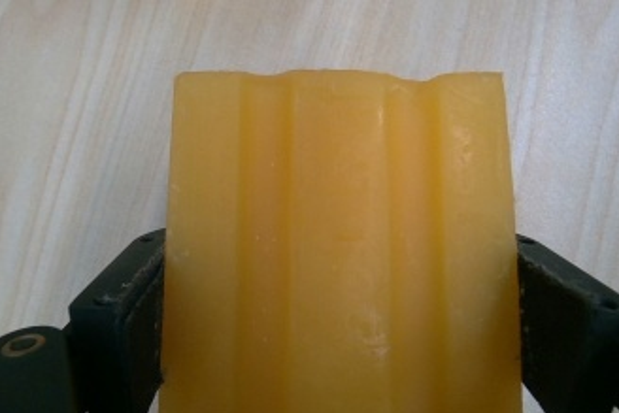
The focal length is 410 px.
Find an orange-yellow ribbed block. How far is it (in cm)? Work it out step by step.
Location: (344, 274)
Endpoints: (165, 261), (516, 261)
Span in the image = 516 - 165 = 351 px
True span ≈ 6.7 cm
Depth = focal length * true span / span in the image = 410 * 6.7 / 351 = 7.8 cm
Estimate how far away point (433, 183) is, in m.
0.076
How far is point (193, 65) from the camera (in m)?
0.137
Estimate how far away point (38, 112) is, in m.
0.140
